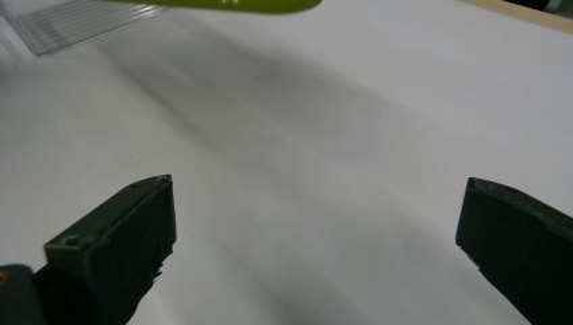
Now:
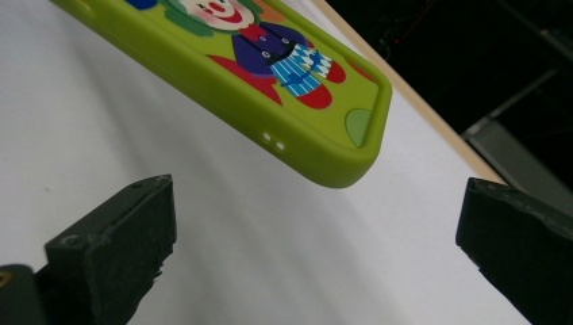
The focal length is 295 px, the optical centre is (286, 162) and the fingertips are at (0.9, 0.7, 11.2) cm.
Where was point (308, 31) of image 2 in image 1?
out of view
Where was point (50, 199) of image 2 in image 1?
[132, 164]
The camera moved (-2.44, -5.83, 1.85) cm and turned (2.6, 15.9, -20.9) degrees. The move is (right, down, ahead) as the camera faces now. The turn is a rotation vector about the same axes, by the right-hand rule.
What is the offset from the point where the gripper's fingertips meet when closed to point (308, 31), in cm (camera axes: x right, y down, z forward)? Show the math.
Match in image 1: out of view, so can't triangulate
Estimated depth ≈ 12.7 cm
Right of the camera = (x - centre x) × depth / focal length = (308 - 286) × 12.7 / 295 = 0.9 cm
Down from the camera = (y - centre y) × depth / focal length = (31 - 162) × 12.7 / 295 = -5.6 cm
Offset = (right, down, depth) - fingertips = (0.9, -5.6, 12.7) - (0.9, 0.7, 11.2) = (0.0, -6.3, 1.5) cm
Between the fingers? no
